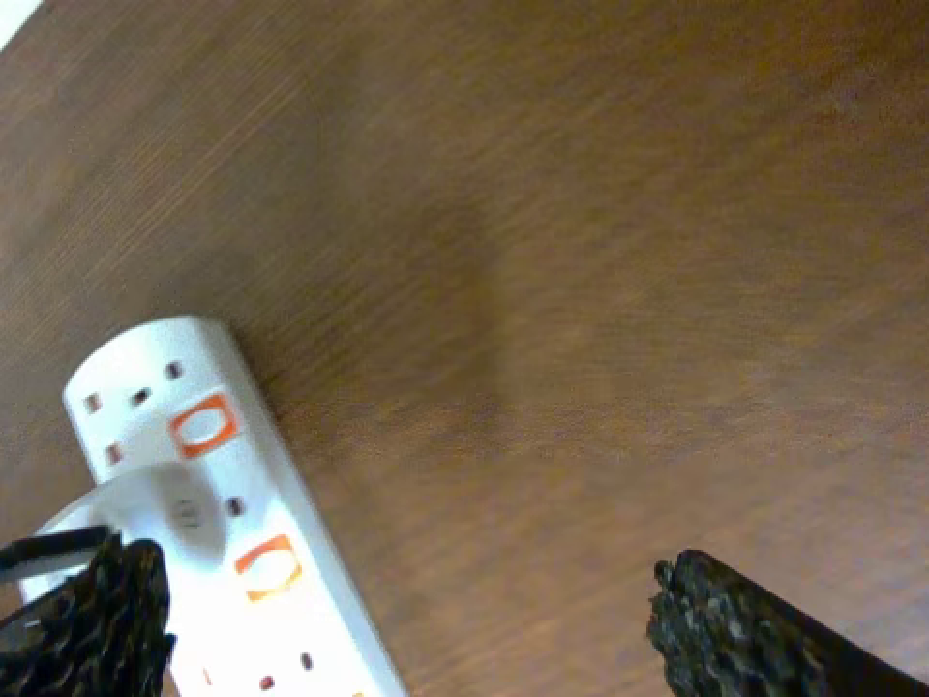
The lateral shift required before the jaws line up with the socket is 7.3 centimeters to the left.
